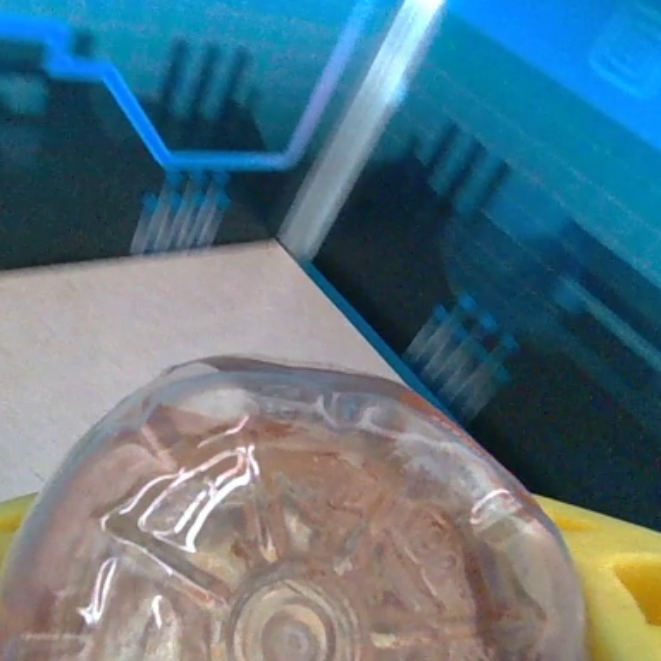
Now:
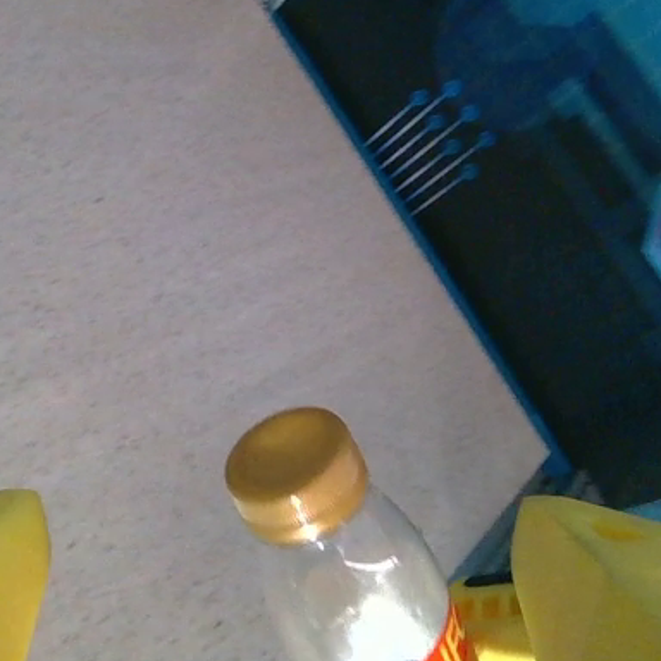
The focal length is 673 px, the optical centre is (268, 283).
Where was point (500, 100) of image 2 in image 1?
[511, 305]
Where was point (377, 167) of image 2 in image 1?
[415, 377]
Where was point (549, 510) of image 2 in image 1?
on the gripper
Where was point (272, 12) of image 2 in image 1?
[301, 260]
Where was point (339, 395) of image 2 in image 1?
hidden
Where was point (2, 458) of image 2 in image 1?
out of view
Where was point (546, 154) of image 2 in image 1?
[565, 347]
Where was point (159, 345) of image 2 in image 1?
hidden
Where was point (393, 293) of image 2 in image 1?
hidden
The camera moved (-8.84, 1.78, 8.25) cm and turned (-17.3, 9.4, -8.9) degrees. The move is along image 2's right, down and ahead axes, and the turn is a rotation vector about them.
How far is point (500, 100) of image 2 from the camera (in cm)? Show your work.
Match in image 1: (511, 305)
Lens distortion: small
Corrected for the turn = (511, 305) rotated by (17.3, -9.4, 8.9) degrees = (406, 130)
Parallax in x = 406 - 500 = -94 px
Pixels from centre = 406 - 268 = 138 px
Depth = (focal length * move right - pixels from centre * move ahead) / parallax = (673 * (-8.84) - 138 * 8.25) / (-94) = (-5949.32 - 1138.5) / (-94) = -7087.82 / (-94) = 75.4 cm
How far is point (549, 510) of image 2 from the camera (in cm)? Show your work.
Match in image 1: it moves with the camera, so can't triangulate
Depth ~ 8.3 cm
